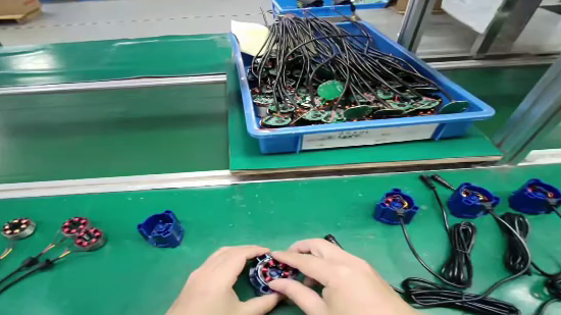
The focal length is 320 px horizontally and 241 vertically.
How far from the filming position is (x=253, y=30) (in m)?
0.81

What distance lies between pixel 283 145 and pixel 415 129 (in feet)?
0.68

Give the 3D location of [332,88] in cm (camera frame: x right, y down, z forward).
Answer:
(8.9, -16.2, 55.9)

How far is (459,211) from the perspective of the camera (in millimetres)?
480

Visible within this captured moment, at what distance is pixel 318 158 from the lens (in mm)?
520

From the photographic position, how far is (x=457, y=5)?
35.95 inches

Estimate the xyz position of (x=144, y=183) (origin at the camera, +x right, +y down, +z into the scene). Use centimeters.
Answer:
(-23.3, 5.6, 53.7)

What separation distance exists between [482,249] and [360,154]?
0.741 feet

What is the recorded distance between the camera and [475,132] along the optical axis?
555mm

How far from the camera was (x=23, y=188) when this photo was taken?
0.53 metres

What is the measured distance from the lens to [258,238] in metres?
0.45

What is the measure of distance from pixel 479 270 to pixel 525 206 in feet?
0.52

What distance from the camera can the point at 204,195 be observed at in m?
0.51

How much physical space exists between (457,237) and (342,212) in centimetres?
14.9

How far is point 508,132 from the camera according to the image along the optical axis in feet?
1.71

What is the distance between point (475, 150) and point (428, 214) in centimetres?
16.7

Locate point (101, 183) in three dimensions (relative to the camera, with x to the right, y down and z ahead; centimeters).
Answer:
(-30.9, 5.9, 53.7)

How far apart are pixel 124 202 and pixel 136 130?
430 mm
